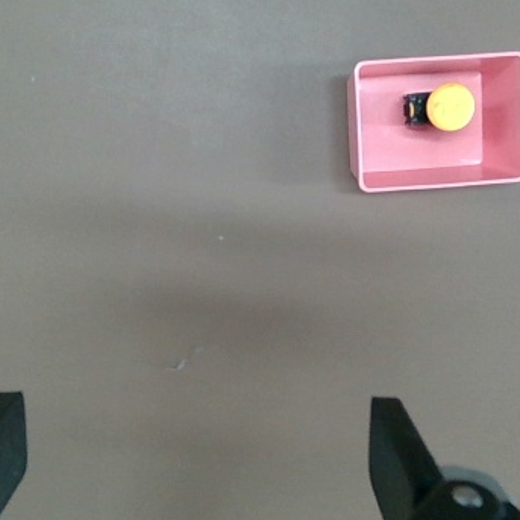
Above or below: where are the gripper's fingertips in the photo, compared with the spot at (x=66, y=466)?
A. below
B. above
B.
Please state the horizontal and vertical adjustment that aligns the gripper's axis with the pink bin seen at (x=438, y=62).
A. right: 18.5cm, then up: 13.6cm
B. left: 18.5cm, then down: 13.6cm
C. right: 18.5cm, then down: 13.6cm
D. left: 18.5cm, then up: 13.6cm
A.
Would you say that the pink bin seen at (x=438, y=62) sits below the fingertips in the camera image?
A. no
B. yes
A.
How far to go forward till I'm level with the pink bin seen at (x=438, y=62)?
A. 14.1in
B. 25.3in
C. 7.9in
A.
